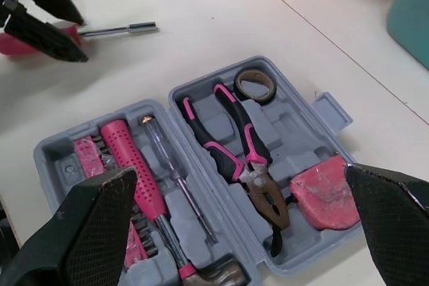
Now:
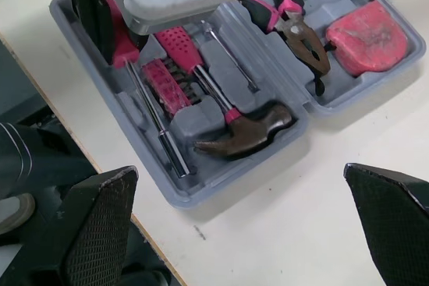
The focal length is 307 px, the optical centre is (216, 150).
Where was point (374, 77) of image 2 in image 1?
[334, 236]
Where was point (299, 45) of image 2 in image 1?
[260, 198]
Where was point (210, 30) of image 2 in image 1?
[177, 178]
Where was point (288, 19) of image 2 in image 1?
[252, 170]
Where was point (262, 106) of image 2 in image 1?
[217, 261]
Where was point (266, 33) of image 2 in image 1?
[230, 183]
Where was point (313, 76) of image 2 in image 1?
[271, 232]
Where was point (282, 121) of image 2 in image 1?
[234, 282]
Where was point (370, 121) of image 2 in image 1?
[331, 281]
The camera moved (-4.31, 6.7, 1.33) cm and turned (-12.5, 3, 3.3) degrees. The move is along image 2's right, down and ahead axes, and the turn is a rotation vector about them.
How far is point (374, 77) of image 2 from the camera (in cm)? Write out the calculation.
Match in image 1: (334, 236)
Lens distortion: small
Corrected for the turn = (334, 236) rotated by (12.5, -3, -3.3) degrees = (315, 160)
Disparity in y = 160 - 77 = 83 px
Pixels from centre = 160 - 150 = 10 px
Depth = (focal length × move down - pixels from centre × move ahead) / disparity = (307 × 6.7 - 10 × 1.33) / 83 = (2056.9 - 13.3) / 83 = 2043.6 / 83 = 24.6 cm
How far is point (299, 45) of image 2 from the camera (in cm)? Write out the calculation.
Match in image 1: (260, 198)
Lens distortion: small
Corrected for the turn = (260, 198) rotated by (12.5, -3, -3.3) degrees = (244, 128)
Disparity in y = 128 - 45 = 83 px
Pixels from centre = 128 - 150 = -22 px
Depth = (focal length × move down - pixels from centre × move ahead) / disparity = (307 × 6.7 - (-22) × 1.33) / 83 = (2056.9 - (-29.26)) / 83 = 2086.16 / 83 = 25.1 cm
